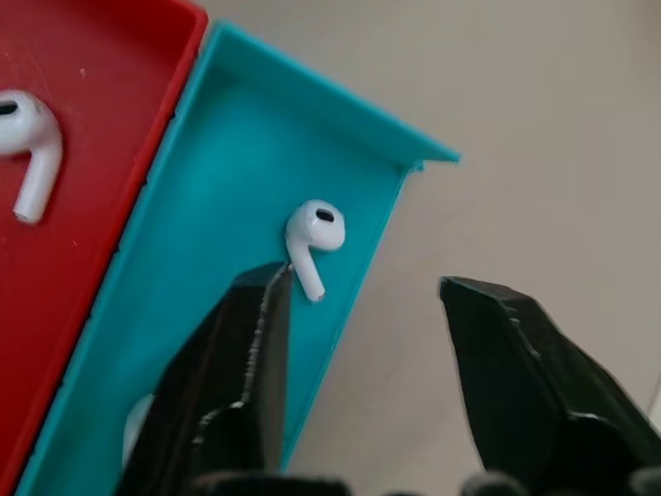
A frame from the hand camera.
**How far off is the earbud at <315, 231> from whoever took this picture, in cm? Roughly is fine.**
14 centimetres

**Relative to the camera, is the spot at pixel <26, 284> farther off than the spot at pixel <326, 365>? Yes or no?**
no

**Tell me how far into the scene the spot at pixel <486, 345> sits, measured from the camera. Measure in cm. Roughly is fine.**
8 centimetres

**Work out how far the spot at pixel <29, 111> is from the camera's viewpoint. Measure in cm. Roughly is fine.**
12 centimetres

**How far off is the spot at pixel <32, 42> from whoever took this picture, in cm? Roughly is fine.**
12 centimetres

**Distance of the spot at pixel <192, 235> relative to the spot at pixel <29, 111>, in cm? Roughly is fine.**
5 centimetres

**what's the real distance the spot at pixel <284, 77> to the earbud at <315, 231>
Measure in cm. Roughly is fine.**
4 centimetres

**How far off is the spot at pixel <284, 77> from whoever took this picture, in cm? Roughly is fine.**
13 centimetres

